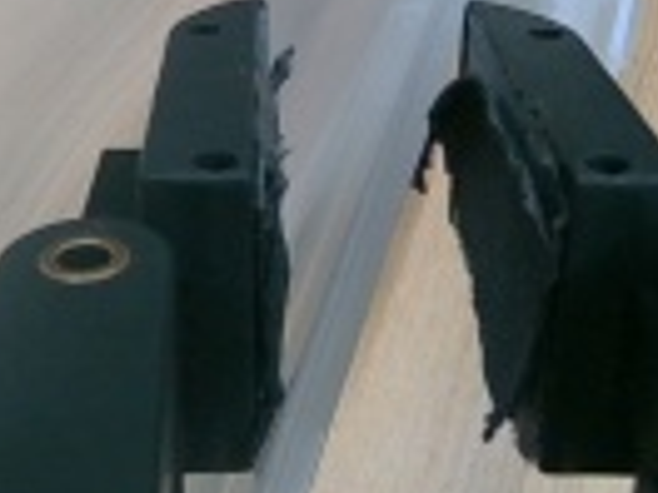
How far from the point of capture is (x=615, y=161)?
0.084m

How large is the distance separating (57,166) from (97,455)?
0.147 meters

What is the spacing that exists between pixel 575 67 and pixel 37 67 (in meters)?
0.138

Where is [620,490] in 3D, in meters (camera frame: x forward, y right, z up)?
(0.202, 0.052, -0.043)

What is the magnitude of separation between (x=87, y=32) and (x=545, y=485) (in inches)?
4.90

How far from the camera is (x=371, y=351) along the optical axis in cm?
20.1

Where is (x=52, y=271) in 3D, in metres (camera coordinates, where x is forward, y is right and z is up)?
(0.076, -0.020, -0.002)

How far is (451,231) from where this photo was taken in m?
0.220

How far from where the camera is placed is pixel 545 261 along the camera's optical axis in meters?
0.086

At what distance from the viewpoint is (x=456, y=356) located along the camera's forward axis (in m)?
0.207

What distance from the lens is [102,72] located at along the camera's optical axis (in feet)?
0.700

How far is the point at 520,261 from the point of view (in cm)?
9.0

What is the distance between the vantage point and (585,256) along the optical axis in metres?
0.083

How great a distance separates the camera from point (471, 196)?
10.4 centimetres

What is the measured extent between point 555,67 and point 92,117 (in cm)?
12.8

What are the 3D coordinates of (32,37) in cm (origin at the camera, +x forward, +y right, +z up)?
(21.3, -6.0, 4.2)
